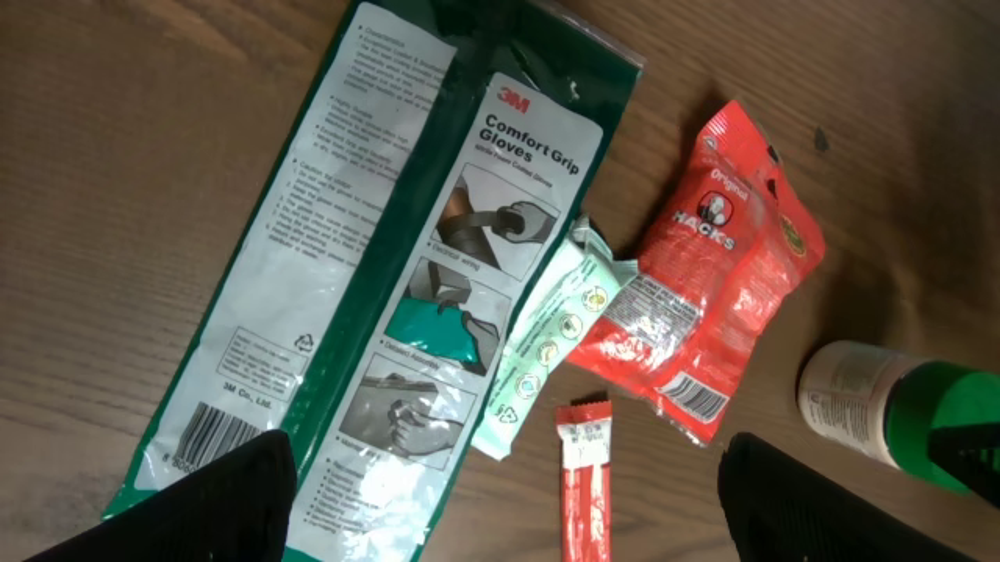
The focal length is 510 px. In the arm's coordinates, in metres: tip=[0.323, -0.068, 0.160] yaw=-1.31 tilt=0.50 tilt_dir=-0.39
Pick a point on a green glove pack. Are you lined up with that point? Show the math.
Green glove pack: pixel (471, 91)
Going straight down, the gripper lands at: (404, 337)
Gap right in the picture ≈ 0.032 m
Gap up in the picture ≈ 0.113 m
Picture right, in the arm's axes = (cos(yaw), sin(yaw)) = (cos(-1.31), sin(-1.31)) = (0.258, -0.966)
Picture up, in the arm's axes = (-sin(yaw), cos(yaw)) = (0.966, 0.258)
Move = gap right × picture right + gap up × picture up = 0.032 × (0.258, -0.966) + 0.113 × (0.966, 0.258) = (0.117, -0.002) m
New position = tip + move = (0.323, -0.068) + (0.117, -0.002) = (0.440, -0.070) m
Distance to move = √(0.117² + (-0.002)²) = 0.117 m
Lined up (within 0.02 m)? 0.117 ≥ 0.02, so no
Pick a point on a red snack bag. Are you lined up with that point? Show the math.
Red snack bag: pixel (735, 247)
Going straight down, the gripper lands at: (404, 337)
Gap right in the picture ≈ 0.169 m
Gap up in the picture ≈ 0.042 m
Picture right, in the arm's axes = (cos(yaw), sin(yaw)) = (cos(-1.31), sin(-1.31)) = (0.258, -0.966)
Picture up, in the arm's axes = (-sin(yaw), cos(yaw)) = (0.966, 0.258)
Move = gap right × picture right + gap up × picture up = 0.169 × (0.258, -0.966) + 0.042 × (0.966, 0.258) = (0.084, -0.152) m
New position = tip + move = (0.323, -0.068) + (0.084, -0.152) = (0.407, -0.220) m
Distance to move = √(0.084² + (-0.152)²) = 0.174 m
Lined up (within 0.02 m)? 0.174 ≥ 0.02, so no
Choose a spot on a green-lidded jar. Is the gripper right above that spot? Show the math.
Green-lidded jar: pixel (897, 405)
Going straight down, the gripper lands at: (404, 337)
Gap right in the picture ≈ 0.258 m
Gap up in the picture ≈ -0.043 m
Picture right, in the arm's axes = (cos(yaw), sin(yaw)) = (cos(-1.31), sin(-1.31)) = (0.258, -0.966)
Picture up, in the arm's axes = (-sin(yaw), cos(yaw)) = (0.966, 0.258)
Move = gap right × picture right + gap up × picture up = 0.258 × (0.258, -0.966) + (-0.043) × (0.966, 0.258) = (0.025, -0.260) m
New position = tip + move = (0.323, -0.068) + (0.025, -0.260) = (0.348, -0.328) m
Distance to move = √(0.025² + (-0.260)²) = 0.261 m
Lined up (within 0.02 m)? 0.261 ≥ 0.02, so no
